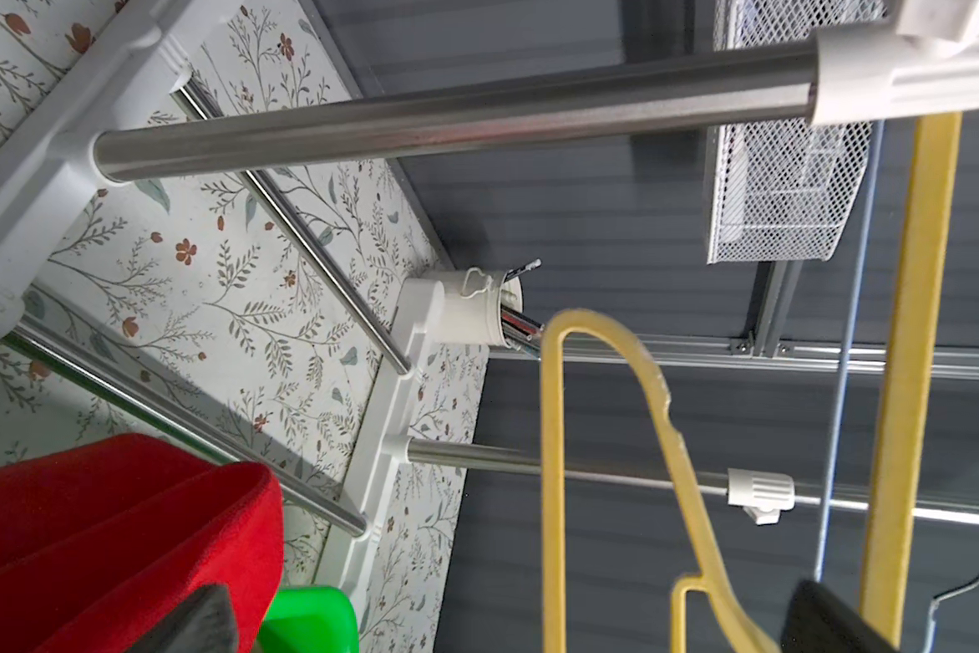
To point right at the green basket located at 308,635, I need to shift 13.5 centimeters to the left and 28.3 centimeters down.
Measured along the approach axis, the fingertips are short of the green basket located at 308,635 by 18.2 centimeters.
